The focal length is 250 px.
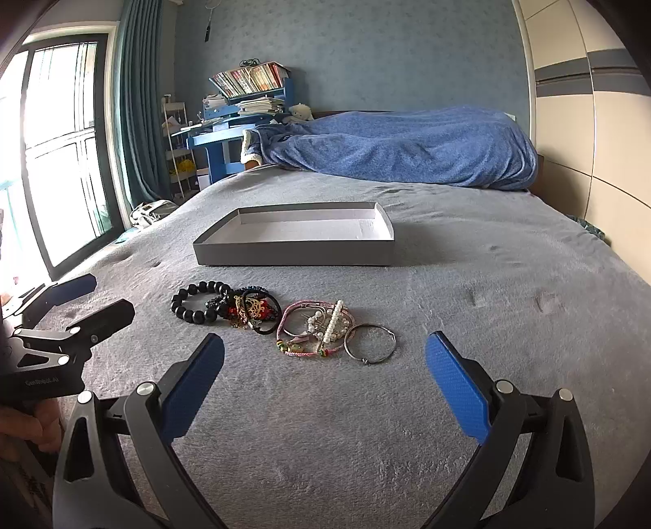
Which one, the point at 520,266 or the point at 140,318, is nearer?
the point at 140,318

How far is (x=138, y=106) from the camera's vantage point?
1289mm

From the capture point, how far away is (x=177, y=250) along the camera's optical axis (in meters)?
0.42

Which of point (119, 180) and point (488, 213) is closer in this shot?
point (488, 213)

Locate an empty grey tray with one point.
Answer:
(293, 254)

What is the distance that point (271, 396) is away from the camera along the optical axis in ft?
0.54

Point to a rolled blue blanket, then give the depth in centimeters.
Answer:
(407, 147), 94.5 centimeters

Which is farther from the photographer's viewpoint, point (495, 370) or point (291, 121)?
point (291, 121)

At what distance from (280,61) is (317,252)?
1.99 meters

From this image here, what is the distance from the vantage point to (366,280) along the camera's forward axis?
30.4cm

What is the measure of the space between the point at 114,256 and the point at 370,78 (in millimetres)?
1858

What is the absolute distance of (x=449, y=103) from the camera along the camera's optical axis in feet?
4.44

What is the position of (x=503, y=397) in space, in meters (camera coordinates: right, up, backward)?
(0.058, -0.042, -0.057)

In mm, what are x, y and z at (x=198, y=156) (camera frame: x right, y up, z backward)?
(-1164, 1044, -1981)

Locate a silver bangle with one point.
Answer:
[369,340]

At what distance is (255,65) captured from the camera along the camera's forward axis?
4.661ft

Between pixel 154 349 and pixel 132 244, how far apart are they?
1.178ft

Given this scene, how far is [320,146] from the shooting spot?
106.9cm

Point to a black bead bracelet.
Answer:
(198, 301)

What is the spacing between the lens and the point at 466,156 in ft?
2.69

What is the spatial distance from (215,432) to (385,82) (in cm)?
199.2
